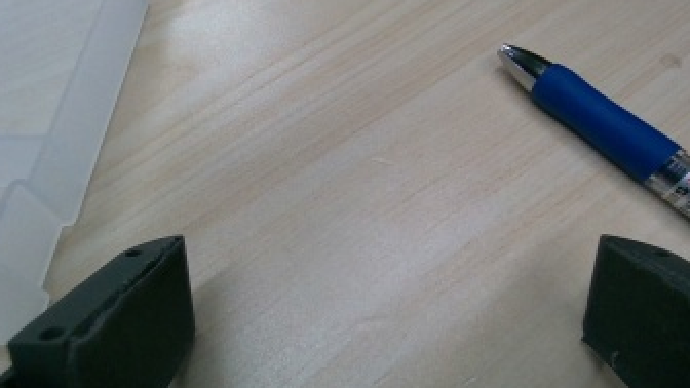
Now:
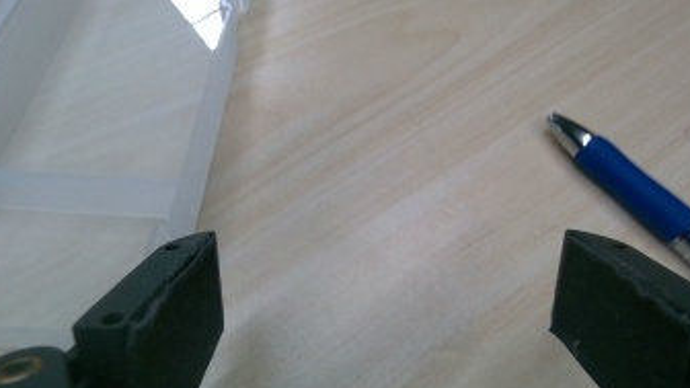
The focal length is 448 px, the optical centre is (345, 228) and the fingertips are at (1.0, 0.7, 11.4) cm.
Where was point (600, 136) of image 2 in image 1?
[561, 64]
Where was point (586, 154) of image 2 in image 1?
[544, 87]
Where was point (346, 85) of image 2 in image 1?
[270, 31]
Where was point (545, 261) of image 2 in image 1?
[498, 212]
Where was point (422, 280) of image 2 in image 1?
[351, 240]
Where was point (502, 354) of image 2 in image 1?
[445, 321]
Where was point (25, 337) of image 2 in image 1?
out of view
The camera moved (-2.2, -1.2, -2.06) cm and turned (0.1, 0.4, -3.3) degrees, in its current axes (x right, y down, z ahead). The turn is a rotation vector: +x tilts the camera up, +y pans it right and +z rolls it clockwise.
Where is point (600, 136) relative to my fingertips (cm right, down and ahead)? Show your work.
Match in image 1: (561, 64)
Lens distortion: small
Corrected for the turn = (561, 64) rotated by (-0.1, -0.4, 3.3) degrees = (566, 78)
Disparity in y = 78 - 136 = -58 px
Pixels from centre = 78 - 228 = -150 px
Depth = (focal length * move down - pixels from centre * move ahead) / disparity = (448 * (-1.2) - (-150) * (-2.06)) / (-58) = (-537.6 - 309) / (-58) = -846.6 / (-58) = 14.6 cm
Right of the camera = (x - centre x) * depth / focal length = (600 - 345) * 14.6 / 448 = 8.3 cm
Down from the camera = (y - centre y) * depth / focal length = (136 - 228) * 14.6 / 448 = -3.0 cm
Offset = (right, down, depth) - fingertips = (8.3, -3.0, 14.6) - (1.0, 0.7, 11.4) = (7.3, -3.7, 3.2) cm
If I closed now, would that point be between the fingertips? no
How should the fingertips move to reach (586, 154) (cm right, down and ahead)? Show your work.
Match in image 1: (544, 87)
Lens distortion: small
Corrected for the turn = (544, 87) rotated by (-0.1, -0.4, 3.3) degrees = (548, 100)
Disparity in y = 100 - 154 = -54 px
Pixels from centre = 100 - 228 = -128 px
Depth = (focal length * move down - pixels from centre * move ahead) / disparity = (448 * (-1.2) - (-128) * (-2.06)) / (-54) = (-537.6 - 263.68) / (-54) = -801.28 / (-54) = 14.8 cm
Right of the camera = (x - centre x) * depth / focal length = (586 - 345) * 14.8 / 448 = 8.0 cm
Down from the camera = (y - centre y) * depth / focal length = (154 - 228) * 14.8 / 448 = -2.4 cm
Offset = (right, down, depth) - fingertips = (8.0, -2.4, 14.8) - (1.0, 0.7, 11.4) = (7.0, -3.1, 3.4) cm
If I closed now, would that point be between the fingertips? no
